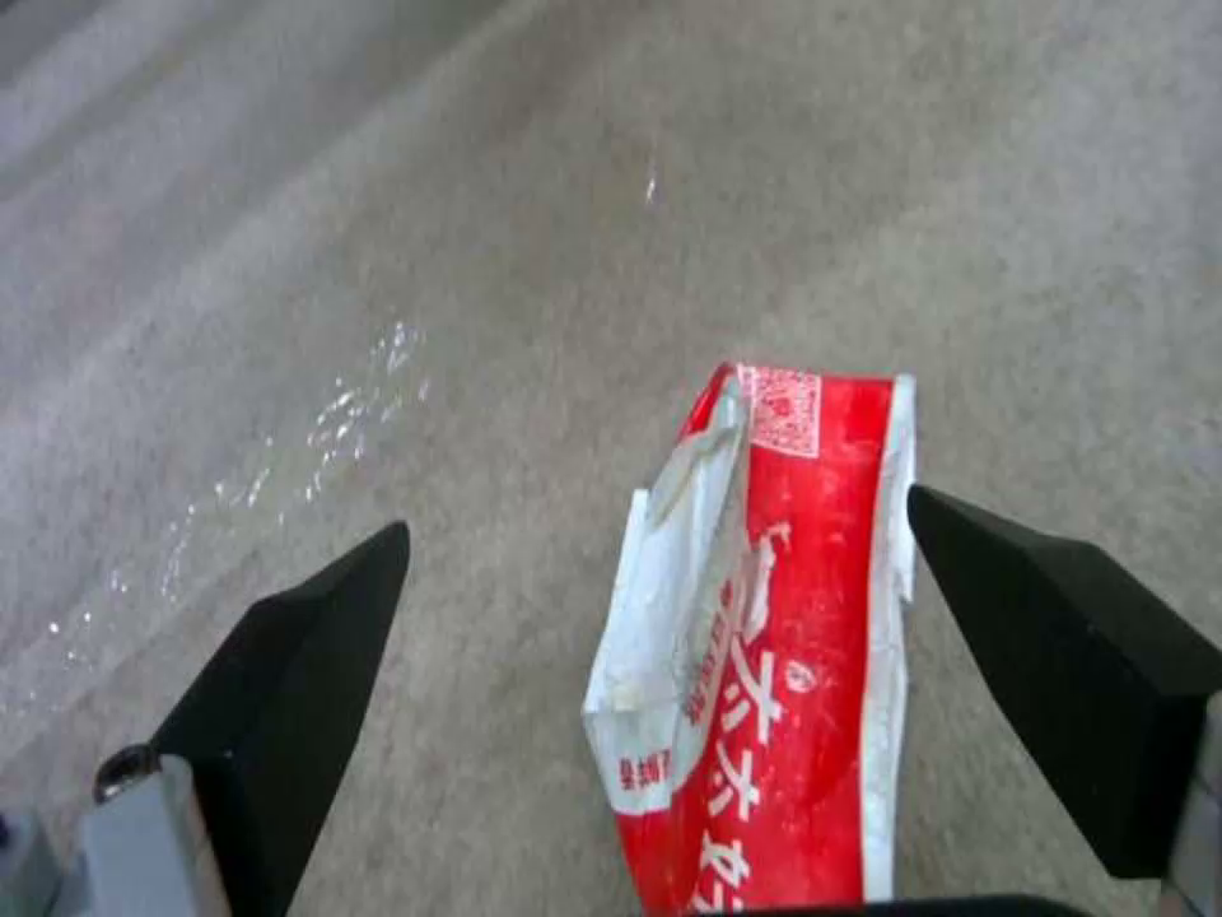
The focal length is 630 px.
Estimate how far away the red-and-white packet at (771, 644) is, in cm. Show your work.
Physical span ≈ 9.6 cm
Edge pixels: (603, 634), (905, 653)
Span in pixels = sqrt((905 - 603)^2 + (653 - 634)^2) = 303 px
Distance from the camera = focal length * physical span / span in pixels = 630 * 9.6 / 303 = 20.0 cm
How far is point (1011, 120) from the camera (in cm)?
25.5
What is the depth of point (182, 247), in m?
0.366
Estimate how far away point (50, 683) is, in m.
0.278
